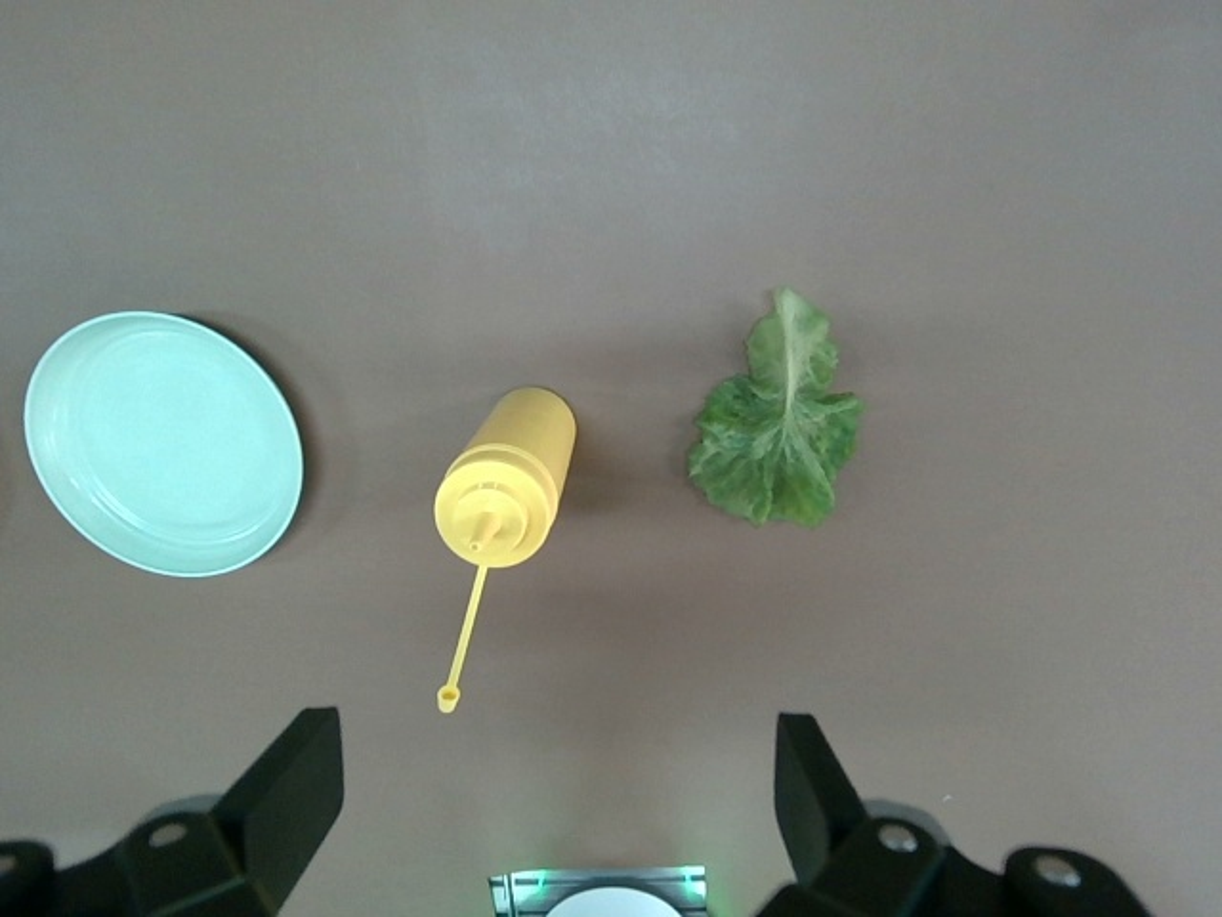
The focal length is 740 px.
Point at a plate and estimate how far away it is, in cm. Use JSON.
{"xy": [163, 440], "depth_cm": 54.6}
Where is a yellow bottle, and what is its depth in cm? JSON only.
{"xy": [499, 495], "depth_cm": 37.5}
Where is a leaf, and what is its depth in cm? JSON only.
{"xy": [778, 438], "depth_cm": 52.1}
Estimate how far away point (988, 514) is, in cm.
55.5
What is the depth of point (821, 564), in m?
0.571
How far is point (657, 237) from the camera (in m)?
0.497
